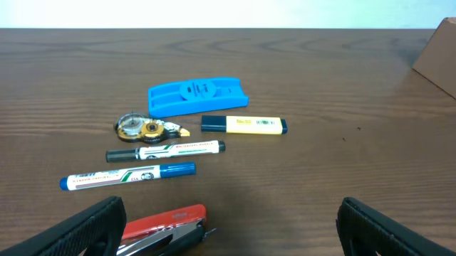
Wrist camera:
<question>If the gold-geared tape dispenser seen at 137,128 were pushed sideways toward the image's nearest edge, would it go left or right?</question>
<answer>Left.</answer>
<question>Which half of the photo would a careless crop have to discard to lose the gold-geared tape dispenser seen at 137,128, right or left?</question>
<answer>Left.</answer>
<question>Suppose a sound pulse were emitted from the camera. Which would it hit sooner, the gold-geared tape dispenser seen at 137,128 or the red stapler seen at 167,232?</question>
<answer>The red stapler.</answer>
